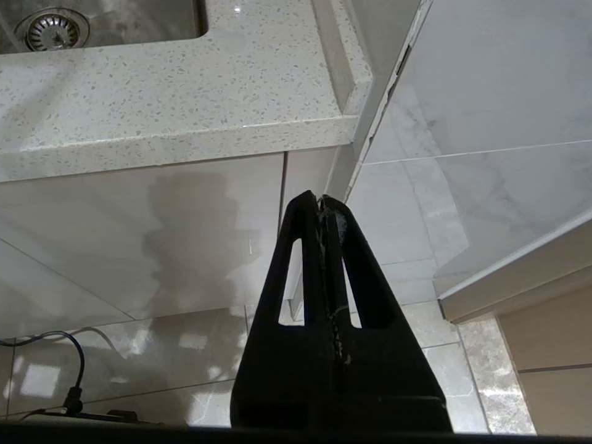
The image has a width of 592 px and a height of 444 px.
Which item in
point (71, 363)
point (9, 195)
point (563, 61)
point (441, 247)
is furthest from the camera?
point (71, 363)

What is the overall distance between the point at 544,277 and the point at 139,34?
2.503 ft

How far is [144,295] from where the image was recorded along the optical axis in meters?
0.754

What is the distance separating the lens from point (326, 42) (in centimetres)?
30.7

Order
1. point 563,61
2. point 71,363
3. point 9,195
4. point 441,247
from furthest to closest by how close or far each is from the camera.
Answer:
point 71,363 > point 441,247 > point 9,195 > point 563,61

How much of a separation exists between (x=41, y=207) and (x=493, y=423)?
103.1cm

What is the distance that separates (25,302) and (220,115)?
0.643m

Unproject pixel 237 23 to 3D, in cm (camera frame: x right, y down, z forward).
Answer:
(-4.9, -16.6, 32.6)

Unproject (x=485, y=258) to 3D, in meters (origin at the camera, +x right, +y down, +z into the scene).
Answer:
(0.312, 0.060, 0.657)

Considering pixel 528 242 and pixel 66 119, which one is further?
pixel 528 242

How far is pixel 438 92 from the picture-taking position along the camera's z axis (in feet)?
0.836

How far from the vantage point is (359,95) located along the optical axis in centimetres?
26.8

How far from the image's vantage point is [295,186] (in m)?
0.412

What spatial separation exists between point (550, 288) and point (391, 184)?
49.1cm

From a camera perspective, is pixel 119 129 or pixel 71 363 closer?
pixel 119 129

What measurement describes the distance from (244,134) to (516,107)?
197 millimetres

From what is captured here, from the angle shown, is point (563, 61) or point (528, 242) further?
point (528, 242)

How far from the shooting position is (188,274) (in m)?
0.677

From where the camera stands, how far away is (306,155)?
354 millimetres

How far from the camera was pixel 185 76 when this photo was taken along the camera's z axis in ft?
0.987

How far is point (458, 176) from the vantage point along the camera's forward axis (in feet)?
1.230

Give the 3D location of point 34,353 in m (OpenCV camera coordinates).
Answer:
(-0.659, 0.331, 0.952)

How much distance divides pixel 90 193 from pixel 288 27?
0.778 feet
